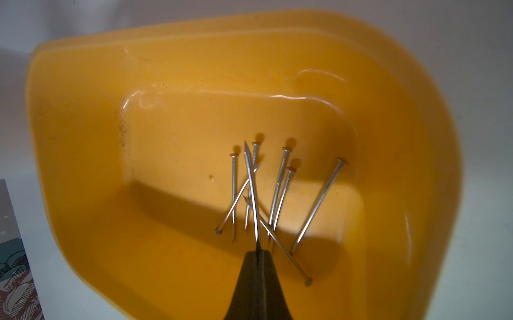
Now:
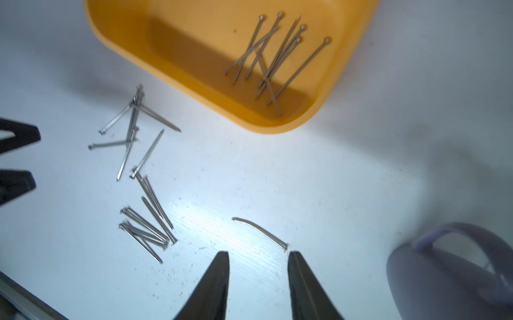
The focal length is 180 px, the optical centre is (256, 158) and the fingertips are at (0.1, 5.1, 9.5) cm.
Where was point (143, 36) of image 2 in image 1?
[132, 206]
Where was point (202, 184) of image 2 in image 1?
out of view
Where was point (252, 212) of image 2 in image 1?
out of view
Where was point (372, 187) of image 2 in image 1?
out of view
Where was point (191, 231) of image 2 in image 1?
out of view
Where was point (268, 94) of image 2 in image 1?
[280, 251]
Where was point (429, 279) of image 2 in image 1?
out of view
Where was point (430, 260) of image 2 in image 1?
out of view
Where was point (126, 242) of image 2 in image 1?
out of view
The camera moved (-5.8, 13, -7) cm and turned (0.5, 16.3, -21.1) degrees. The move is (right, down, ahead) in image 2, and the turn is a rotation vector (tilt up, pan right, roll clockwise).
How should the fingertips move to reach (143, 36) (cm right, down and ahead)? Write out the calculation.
Same point in image 1: (132, 206)
Lens distortion: small
Without the rotation = (132, 206) rotated by (-0.5, -16.3, 21.1) degrees = (21, 149)
Disparity in x = 21 - 143 = -122 px
Pixels from centre = 21 - 256 = -235 px
Depth = (focal length * move right - pixels from centre * move ahead) / disparity = (180 * (-5.8) - (-235) * (-7)) / (-122) = (-1044 - 1645) / (-122) = -2689 / (-122) = 22.0 cm
Right of the camera ≈ -13.9 cm
Down from the camera ≈ -13.9 cm
Offset = (right, down, depth) - fingertips = (-13.9, -13.9, 22.0) - (0.1, 5.1, 9.5) = (-14.0, -19.0, 12.5) cm
Would closing now pinch that exact spot? no
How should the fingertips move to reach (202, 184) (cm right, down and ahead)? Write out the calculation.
Same point in image 1: out of view, so can't triangulate
Estimated depth ≈ 22.9 cm
Right of the camera ≈ -6.9 cm
Down from the camera ≈ 3.1 cm
Offset = (right, down, depth) - fingertips = (-6.9, 3.1, 22.9) - (0.1, 5.1, 9.5) = (-7.0, -2.0, 13.4) cm
Would closing now pinch that exact spot? no
